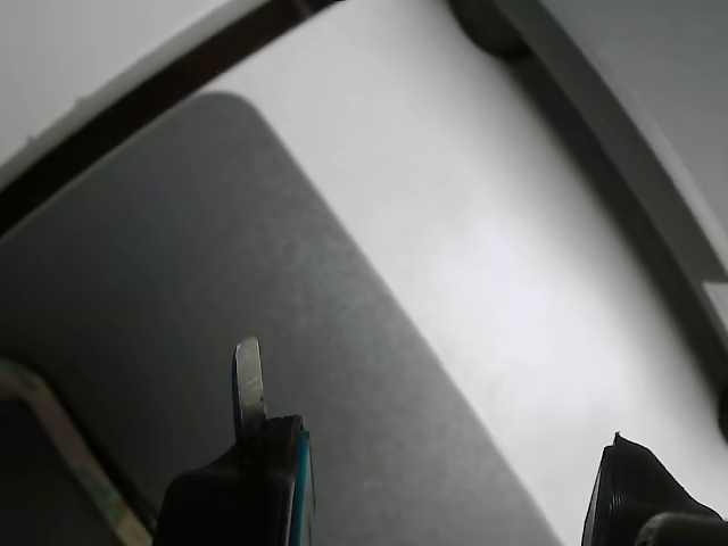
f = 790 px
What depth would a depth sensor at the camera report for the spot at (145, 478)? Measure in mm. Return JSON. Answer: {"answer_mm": 259}
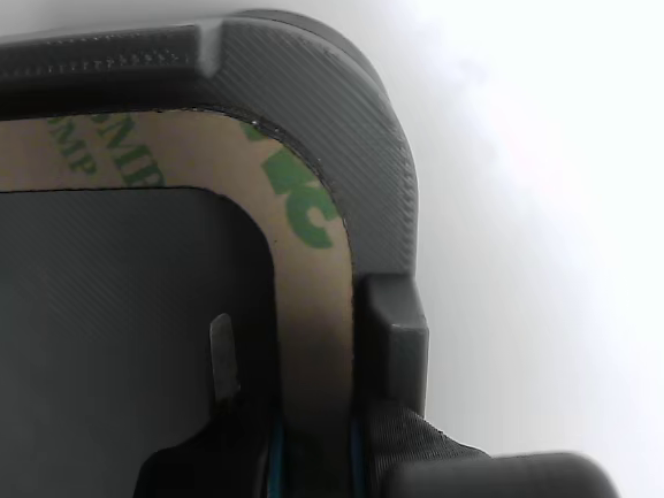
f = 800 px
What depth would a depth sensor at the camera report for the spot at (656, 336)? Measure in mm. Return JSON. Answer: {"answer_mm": 194}
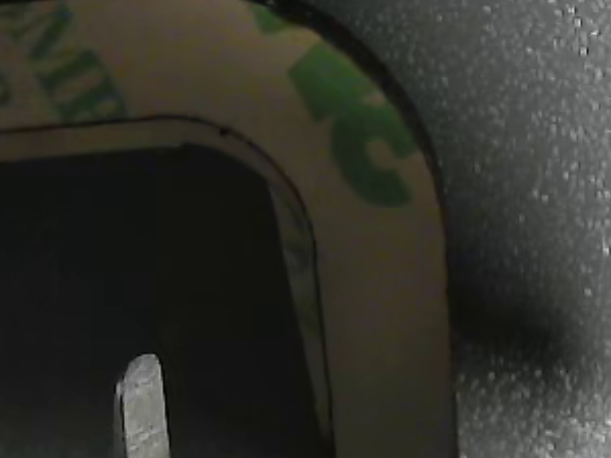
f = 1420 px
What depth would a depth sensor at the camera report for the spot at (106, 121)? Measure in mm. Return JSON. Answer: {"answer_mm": 113}
